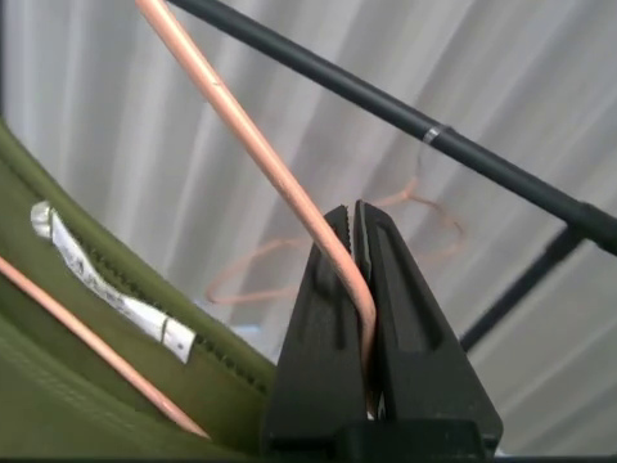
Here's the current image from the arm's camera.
Which one is deeper in the image, the surface at (450, 184) or the surface at (523, 39)?
Answer:
The surface at (450, 184) is more distant.
how about the surface at (450, 198), is it farther than 2000 mm from the camera
Yes or no?
Answer:
no
Using depth, how far is the surface at (561, 40) from the surface at (450, 184) (mm)?
Answer:
I'd say 403 mm.
